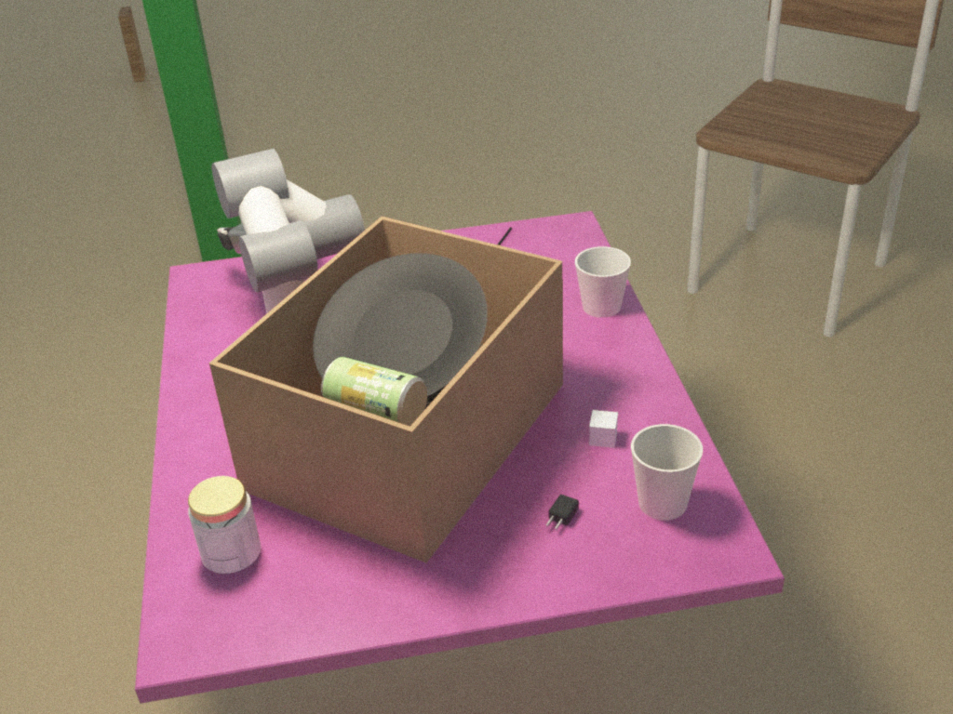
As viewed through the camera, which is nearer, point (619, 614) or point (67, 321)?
point (619, 614)

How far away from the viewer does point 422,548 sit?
4.604 ft

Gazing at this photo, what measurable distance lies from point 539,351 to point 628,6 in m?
3.546

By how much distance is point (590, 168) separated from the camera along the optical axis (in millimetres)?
3612

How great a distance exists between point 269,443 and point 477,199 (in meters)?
2.150

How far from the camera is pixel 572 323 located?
181.4cm

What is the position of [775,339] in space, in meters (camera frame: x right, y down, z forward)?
(0.757, -0.044, 2.838)

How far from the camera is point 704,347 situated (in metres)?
2.827

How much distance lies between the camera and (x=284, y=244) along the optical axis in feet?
5.319

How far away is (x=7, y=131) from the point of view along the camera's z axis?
405.3 cm

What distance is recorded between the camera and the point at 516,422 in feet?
5.132

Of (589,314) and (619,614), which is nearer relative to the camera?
(619,614)

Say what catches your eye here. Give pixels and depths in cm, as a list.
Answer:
- cup (669, 454): 147.4 cm

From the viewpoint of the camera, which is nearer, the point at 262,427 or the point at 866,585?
the point at 262,427

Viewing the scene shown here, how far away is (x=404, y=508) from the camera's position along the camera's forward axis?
1.374 metres

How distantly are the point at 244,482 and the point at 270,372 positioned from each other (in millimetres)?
155

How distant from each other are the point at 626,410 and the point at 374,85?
2870 millimetres

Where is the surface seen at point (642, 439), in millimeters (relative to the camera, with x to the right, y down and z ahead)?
(215, 107, 1453)
